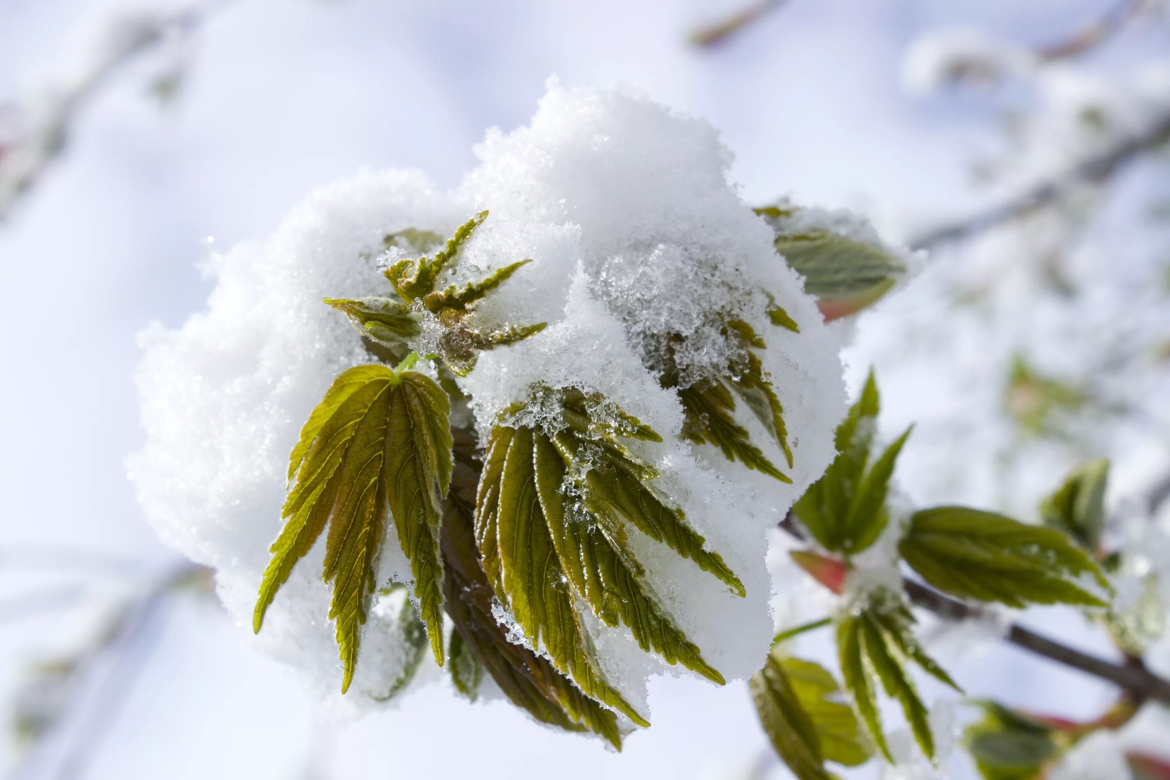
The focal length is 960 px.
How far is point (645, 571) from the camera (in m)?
0.131
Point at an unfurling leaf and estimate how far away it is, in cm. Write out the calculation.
Pixel: (360, 489)
Edges: (342, 690), (391, 370)
Span in pixels = sqrt((391 - 342)^2 + (690 - 370)^2) = 324 px
Real span: about 4.6 cm
Depth = focal length * real span / span in pixels = 960 * 4.6 / 324 = 13.6 cm
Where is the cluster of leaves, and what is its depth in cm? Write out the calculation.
Pixel: (483, 511)
Edges: (329, 301), (647, 722)
Span in pixels = sqrt((647 - 329)^2 + (722 - 301)^2) = 528 px
Real span: about 7.4 cm
Depth = focal length * real span / span in pixels = 960 * 7.4 / 528 = 13.5 cm
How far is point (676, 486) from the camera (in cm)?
13.0
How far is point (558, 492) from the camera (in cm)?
13.3
